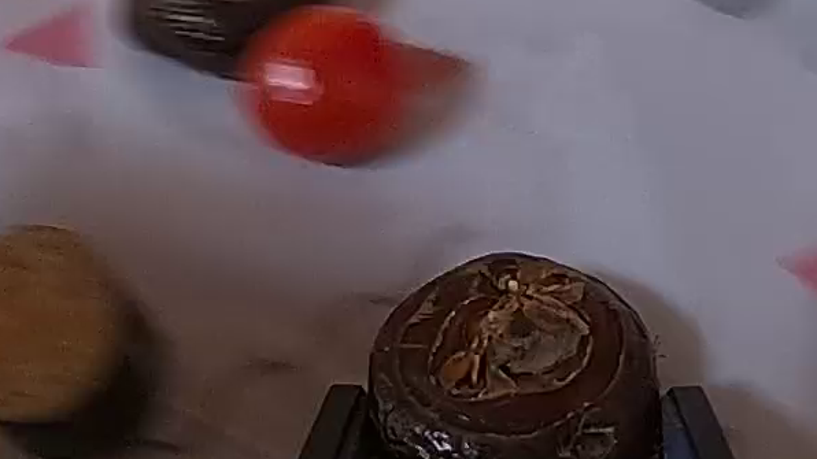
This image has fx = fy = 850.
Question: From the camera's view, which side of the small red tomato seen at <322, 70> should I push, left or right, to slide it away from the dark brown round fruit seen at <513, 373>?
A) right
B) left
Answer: A

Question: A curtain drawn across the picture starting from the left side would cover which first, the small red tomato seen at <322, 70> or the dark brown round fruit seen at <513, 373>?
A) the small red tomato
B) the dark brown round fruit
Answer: A

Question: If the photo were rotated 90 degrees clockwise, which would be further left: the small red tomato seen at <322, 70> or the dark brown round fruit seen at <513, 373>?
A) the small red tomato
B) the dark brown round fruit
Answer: B

